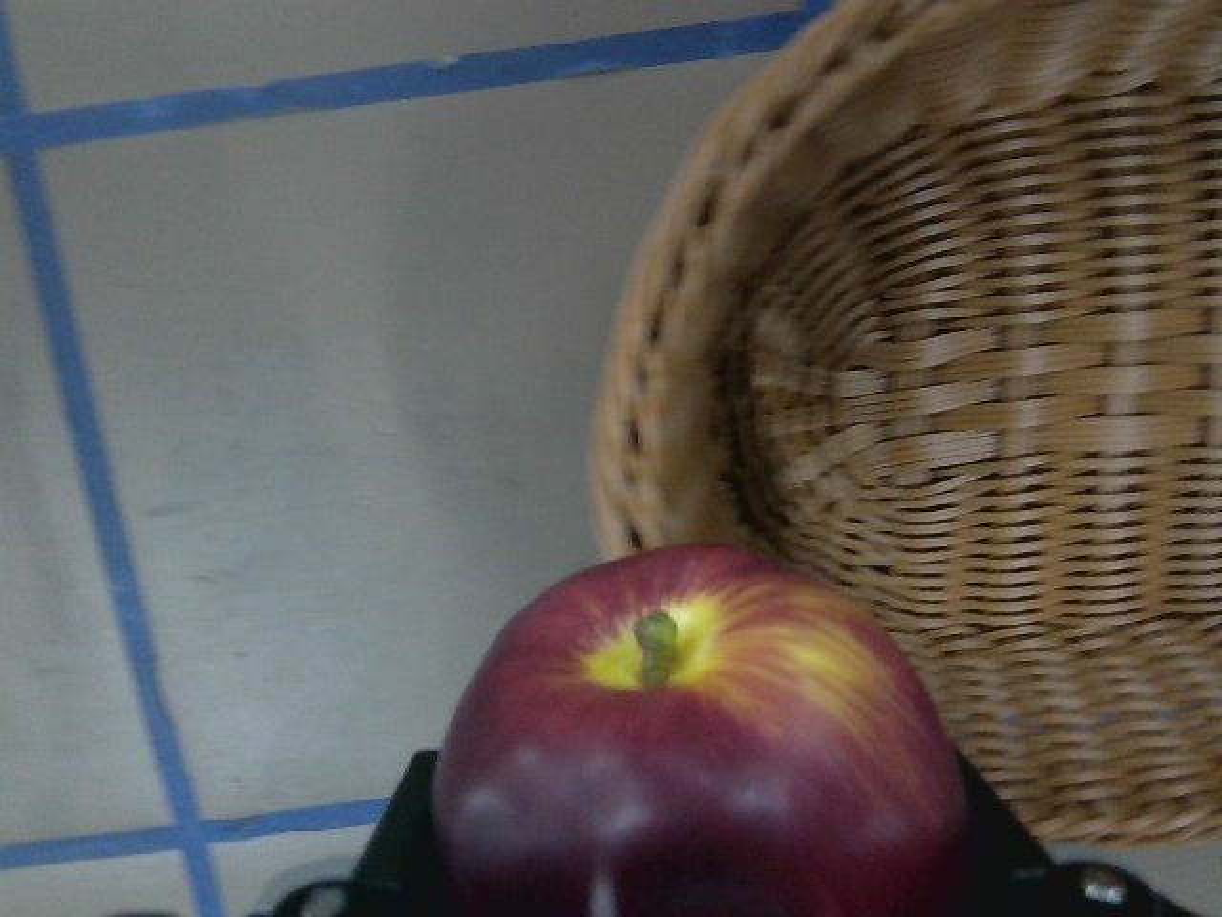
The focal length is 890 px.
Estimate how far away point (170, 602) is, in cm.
29.3
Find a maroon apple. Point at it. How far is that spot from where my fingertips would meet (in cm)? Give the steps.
Where the fingertips would meet: pixel (680, 778), depth: about 16.0 cm
Maroon apple: pixel (690, 736), depth: about 12.0 cm
Ahead = object depth - fingertip depth = 12.0 - 16.0 = -4.0 cm
Right of the fingertips: about -0.2 cm
Down from the fingertips: about -2.0 cm
Distance = sqrt(ahead^2 + right^2 + down^2) = sqrt((-4.0)^2 + (-0.2)^2 + (-2.0)^2) = 4.5 cm
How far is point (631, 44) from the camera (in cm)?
25.7
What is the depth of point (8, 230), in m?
0.263
